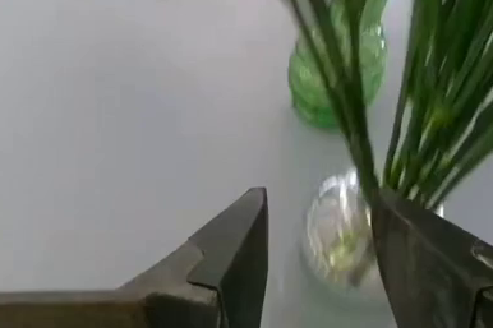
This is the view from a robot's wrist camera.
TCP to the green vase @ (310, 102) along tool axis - 20.9 centimeters
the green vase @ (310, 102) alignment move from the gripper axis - 1.1 centimeters to the right / 2.8 centimeters down
